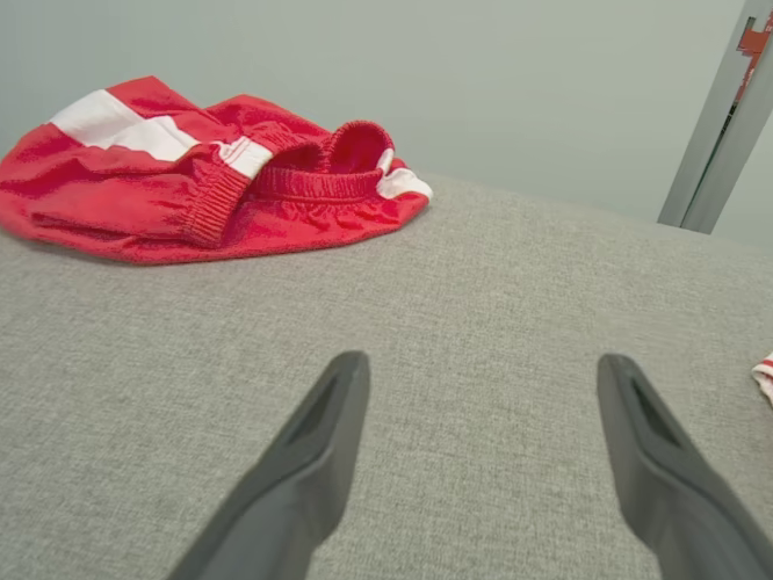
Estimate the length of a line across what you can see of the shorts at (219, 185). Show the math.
Physical size ~ 25.6 cm
Edge pixels: (16, 145), (406, 222)
Size in pixels = sqrt((406 - 16)**2 + (222 - 145)**2) = 398 px
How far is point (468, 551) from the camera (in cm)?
18.6
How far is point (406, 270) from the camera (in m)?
0.307
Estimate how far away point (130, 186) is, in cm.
29.1
